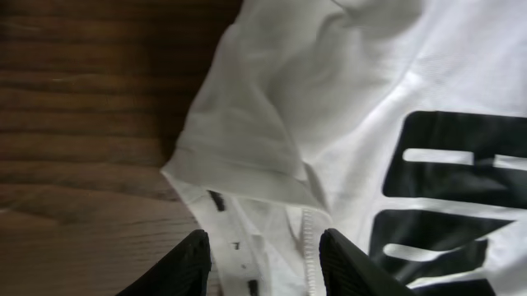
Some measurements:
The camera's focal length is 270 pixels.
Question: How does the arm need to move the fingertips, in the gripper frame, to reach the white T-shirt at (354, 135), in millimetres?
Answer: Right: 46 millimeters, up: 18 millimeters, forward: 55 millimeters.

